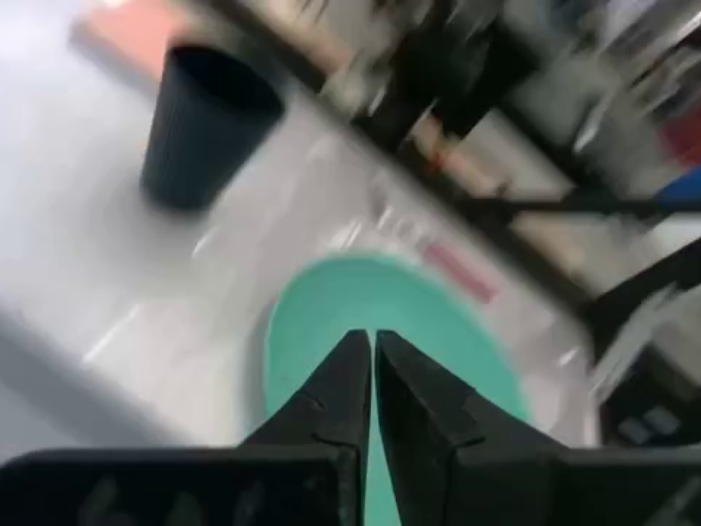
How long is the cup at x=197, y=123 physically?
1) 7 cm
2) 11 cm
3) 18 cm
4) 29 cm
Answer: 2
How much jaw opening does the cup at x=197, y=123 require?
1) 7 cm
2) 14 cm
Answer: 1
I want to know how far the cup at x=197, y=123 is from the camera.
1) 53 cm
2) 28 cm
3) 15 cm
4) 8 cm
Answer: 2
